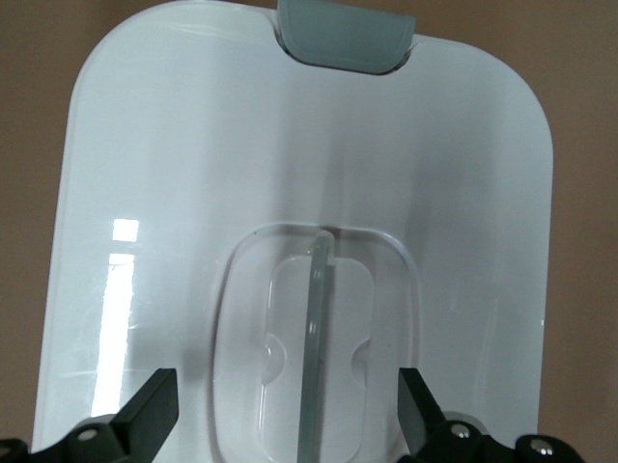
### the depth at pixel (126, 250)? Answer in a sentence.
The distance from the camera to pixel (126, 250) is 16.8cm.

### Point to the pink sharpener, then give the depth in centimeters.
I can't see the pink sharpener here.

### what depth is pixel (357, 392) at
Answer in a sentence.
The depth of pixel (357, 392) is 18.9cm.

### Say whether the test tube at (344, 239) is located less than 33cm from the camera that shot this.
I don't see the test tube anywhere in the frame.

